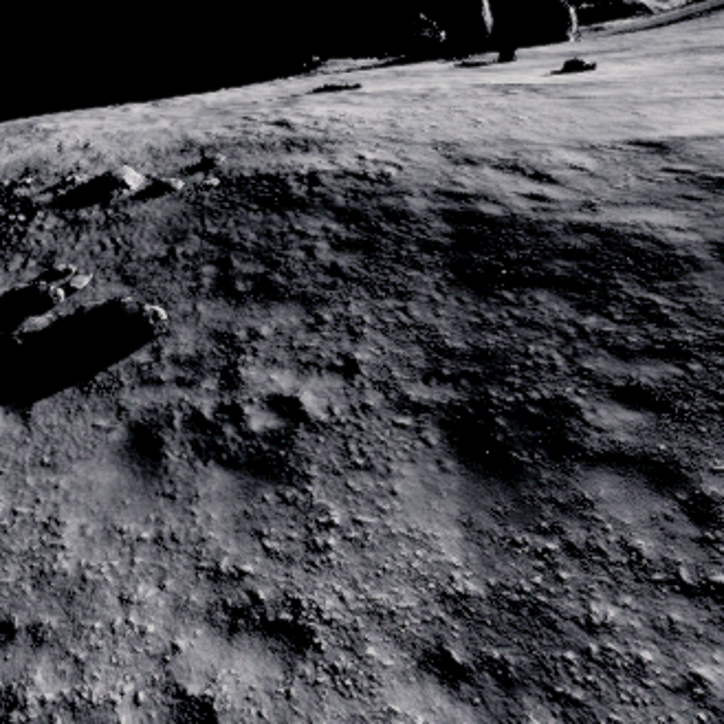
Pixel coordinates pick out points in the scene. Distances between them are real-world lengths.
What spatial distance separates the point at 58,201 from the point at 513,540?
52.4 feet

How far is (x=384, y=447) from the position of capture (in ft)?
28.4

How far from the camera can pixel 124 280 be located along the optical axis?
1361 centimetres

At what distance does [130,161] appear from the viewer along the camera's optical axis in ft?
68.8

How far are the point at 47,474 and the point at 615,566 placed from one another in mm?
6495

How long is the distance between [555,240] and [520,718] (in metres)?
8.77

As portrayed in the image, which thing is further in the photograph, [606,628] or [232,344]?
[232,344]

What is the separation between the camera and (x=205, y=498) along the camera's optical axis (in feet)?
27.0

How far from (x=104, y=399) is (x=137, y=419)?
871 mm

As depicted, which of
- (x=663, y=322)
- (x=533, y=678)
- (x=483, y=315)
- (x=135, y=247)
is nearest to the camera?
(x=533, y=678)

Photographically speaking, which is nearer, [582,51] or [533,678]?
[533,678]

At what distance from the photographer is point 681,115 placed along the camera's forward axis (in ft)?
63.7

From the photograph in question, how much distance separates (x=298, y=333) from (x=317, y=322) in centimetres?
43

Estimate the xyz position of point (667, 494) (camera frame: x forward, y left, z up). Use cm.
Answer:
(755, -286, -117)

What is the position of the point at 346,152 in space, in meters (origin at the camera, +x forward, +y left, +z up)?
(19.10, 0.47, 5.89)

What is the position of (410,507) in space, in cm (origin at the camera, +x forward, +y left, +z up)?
(784, -44, -144)

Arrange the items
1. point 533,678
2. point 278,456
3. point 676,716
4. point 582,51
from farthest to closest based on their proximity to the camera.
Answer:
point 582,51
point 278,456
point 533,678
point 676,716

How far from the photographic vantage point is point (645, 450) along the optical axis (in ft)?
26.6

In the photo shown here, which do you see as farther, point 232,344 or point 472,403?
point 232,344

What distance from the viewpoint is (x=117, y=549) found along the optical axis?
7708 mm

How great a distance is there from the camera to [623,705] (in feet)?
19.2

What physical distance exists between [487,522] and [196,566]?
116 inches

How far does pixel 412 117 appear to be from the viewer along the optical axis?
2253cm
